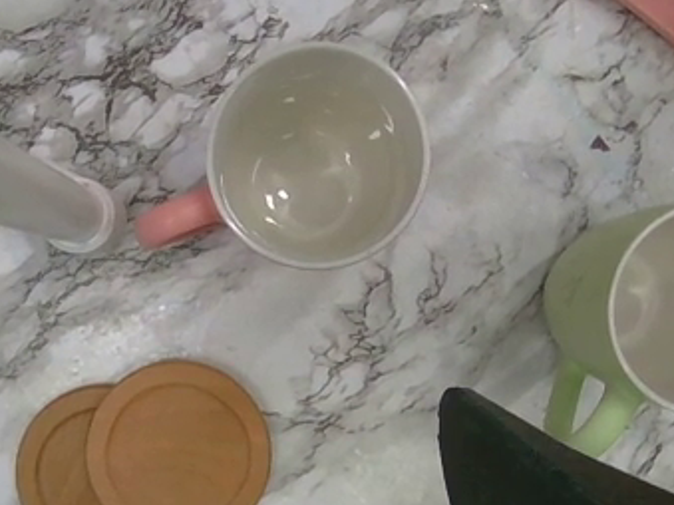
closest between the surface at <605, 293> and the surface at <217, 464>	the surface at <605, 293>
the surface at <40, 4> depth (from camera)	380 mm
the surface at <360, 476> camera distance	389 mm
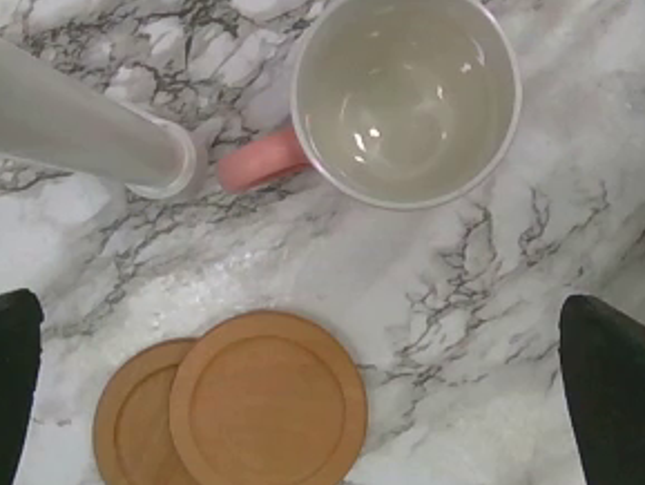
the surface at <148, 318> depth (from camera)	416 mm
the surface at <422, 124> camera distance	398 mm
